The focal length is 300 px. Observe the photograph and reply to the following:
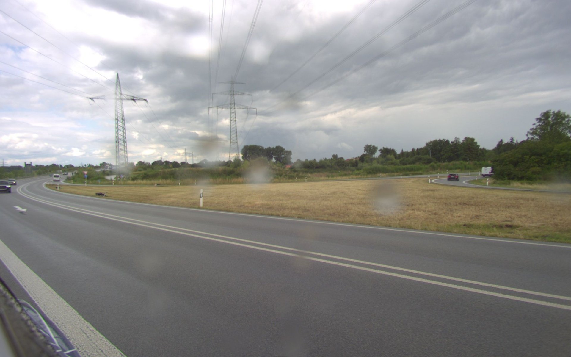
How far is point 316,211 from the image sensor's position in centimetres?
1412

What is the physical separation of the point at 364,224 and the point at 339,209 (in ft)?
14.7

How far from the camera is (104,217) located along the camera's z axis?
1289cm

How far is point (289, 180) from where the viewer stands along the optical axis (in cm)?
7879

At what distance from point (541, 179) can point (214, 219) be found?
55219mm

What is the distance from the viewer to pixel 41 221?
1182 cm

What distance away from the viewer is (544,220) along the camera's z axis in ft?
32.1

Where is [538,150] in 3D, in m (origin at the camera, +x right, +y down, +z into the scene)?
(42.22, -4.36, 48.61)

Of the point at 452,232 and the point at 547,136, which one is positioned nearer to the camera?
the point at 452,232

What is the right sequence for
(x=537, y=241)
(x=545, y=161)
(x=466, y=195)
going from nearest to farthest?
(x=537, y=241)
(x=466, y=195)
(x=545, y=161)

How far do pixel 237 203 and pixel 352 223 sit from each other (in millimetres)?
11324

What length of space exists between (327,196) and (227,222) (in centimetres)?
1351

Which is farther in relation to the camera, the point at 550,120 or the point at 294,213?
the point at 550,120

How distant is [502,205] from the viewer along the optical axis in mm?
13408

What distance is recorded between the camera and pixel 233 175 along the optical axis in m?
78.8

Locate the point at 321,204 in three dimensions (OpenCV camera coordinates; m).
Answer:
(2.26, 1.44, 16.40)

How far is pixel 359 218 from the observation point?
11.7 m

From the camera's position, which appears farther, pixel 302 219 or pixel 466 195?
pixel 466 195

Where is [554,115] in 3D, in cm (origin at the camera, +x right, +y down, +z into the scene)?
(5211, -1149, 5658)

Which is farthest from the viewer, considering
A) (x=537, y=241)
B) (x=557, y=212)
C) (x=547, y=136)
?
(x=547, y=136)

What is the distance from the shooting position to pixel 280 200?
21.2 meters

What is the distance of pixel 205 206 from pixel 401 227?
13.1 metres

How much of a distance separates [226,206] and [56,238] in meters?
10.3
